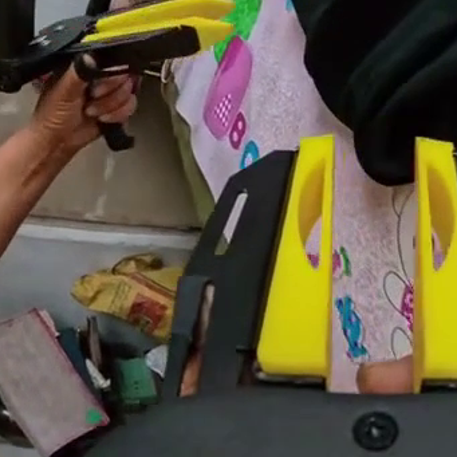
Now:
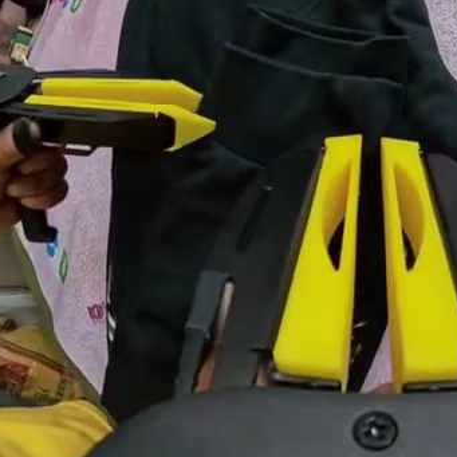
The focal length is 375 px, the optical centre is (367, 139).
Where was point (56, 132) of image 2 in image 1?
moved
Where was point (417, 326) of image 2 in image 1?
moved
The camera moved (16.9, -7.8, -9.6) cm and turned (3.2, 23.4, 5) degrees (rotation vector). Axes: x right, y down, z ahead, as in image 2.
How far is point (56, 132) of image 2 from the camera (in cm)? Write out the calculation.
In image 1: it moved, so can't triangulate
Estimated depth ~ 15.3 cm
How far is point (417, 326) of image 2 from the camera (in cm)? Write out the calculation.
In image 1: it moved, so can't triangulate
Estimated depth ~ 6.5 cm
